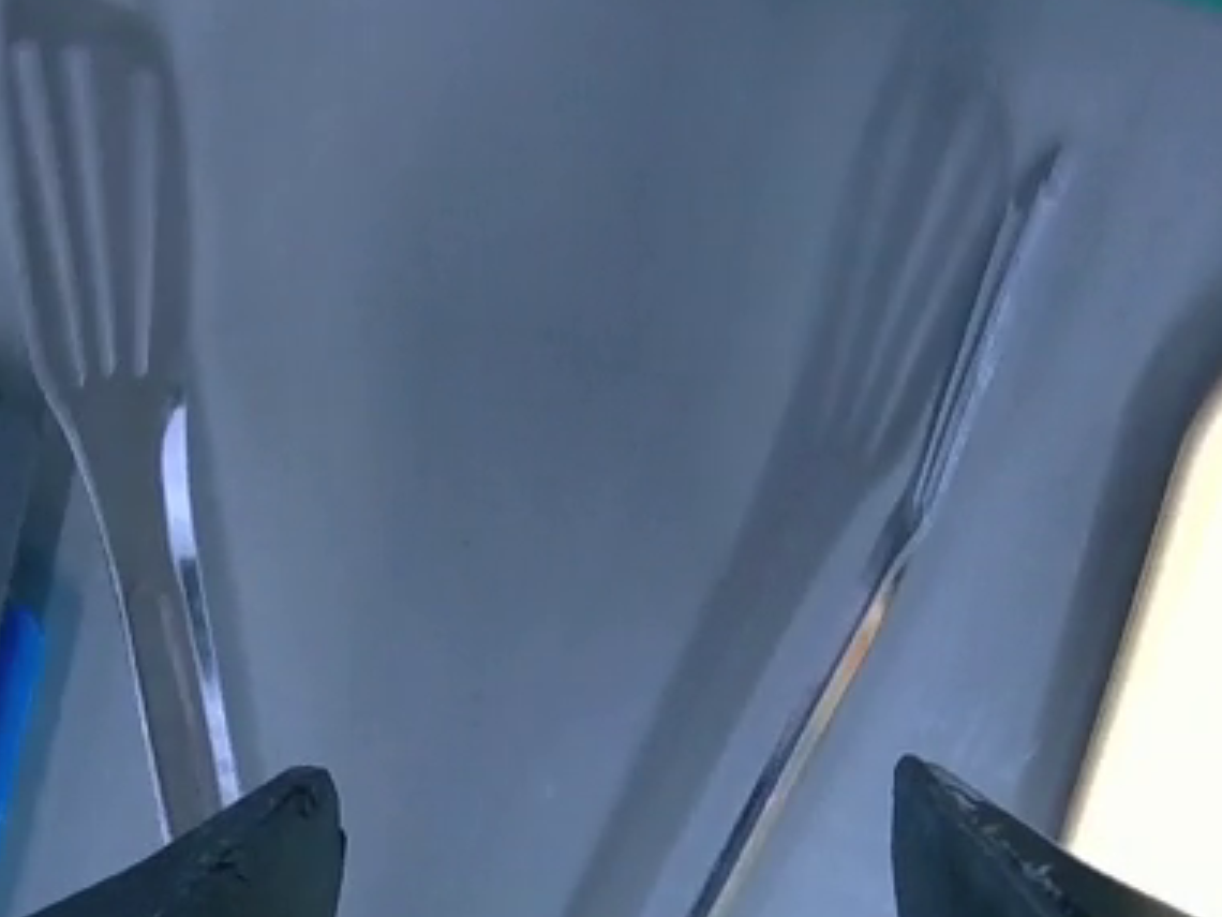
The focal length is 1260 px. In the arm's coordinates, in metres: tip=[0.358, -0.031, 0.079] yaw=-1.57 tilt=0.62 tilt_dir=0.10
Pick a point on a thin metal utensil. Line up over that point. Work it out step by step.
Thin metal utensil: pixel (783, 773)
Where the gripper would land: (642, 655)
Offset right in the picture ≈ 0.024 m
Offset up in the picture ≈ -0.021 m
Picture right, in the arm's axes = (cos(yaw), sin(yaw)) = (cos(-1.57), sin(-1.57)) = (0.001, -1.000)
Picture up, in the arm's axes = (-sin(yaw), cos(yaw)) = (1.000, 0.001)
Move = offset right * picture right + offset up * picture up = 0.024 * (0.001, -1.000) + (-0.021) * (1.000, 0.001) = (-0.021, -0.024) m
New position = tip + move = (0.358, -0.031) + (-0.021, -0.024) = (0.337, -0.055) m
Length of the move = sqrt((-0.021)^2 + (-0.024)^2) = 0.032 m
Lined up already (within 0.02 m)? 0.032 >= 0.02, so no
